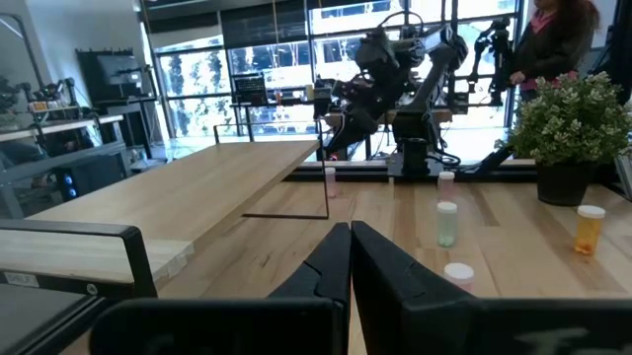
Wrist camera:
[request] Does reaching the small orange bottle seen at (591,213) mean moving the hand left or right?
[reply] Right
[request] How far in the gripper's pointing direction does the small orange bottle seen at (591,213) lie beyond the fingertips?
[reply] 26.8 cm
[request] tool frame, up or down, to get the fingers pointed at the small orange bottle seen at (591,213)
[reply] Down
